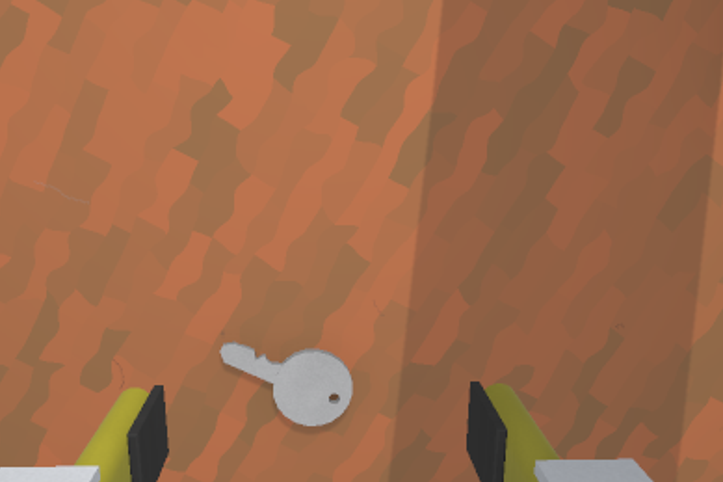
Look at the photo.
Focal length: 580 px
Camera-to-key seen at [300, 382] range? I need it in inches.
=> About 7.9 in.
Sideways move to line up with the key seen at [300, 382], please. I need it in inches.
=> 0.2 in to the left.
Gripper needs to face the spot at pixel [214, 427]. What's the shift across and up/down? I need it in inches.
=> 1.4 in to the left, 1.4 in down.
